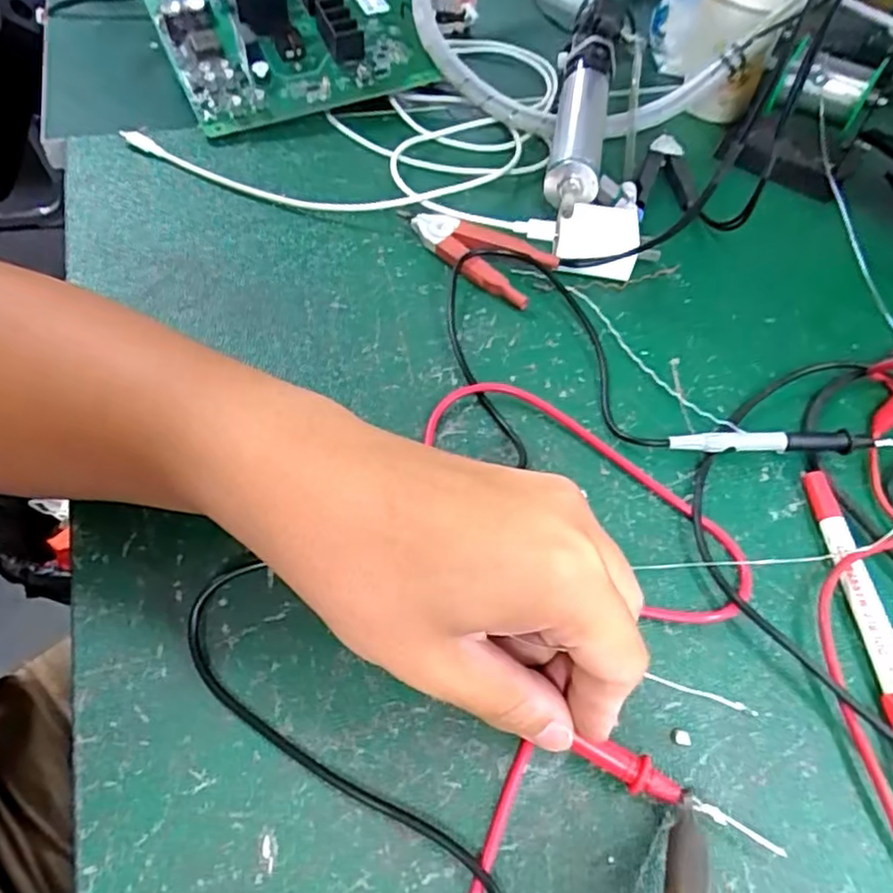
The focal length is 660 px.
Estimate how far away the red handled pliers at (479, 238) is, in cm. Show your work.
Opposite edges: (411, 220), (557, 263)
Actual span parallel to the image plane ≈ 9.0 cm
Span in the image = √((557 − 411)² + (263 − 220)²) = 152 px
Distance = focal length × actual span ÷ span in the image = 660 × 9.0 ÷ 152 = 39.1 cm
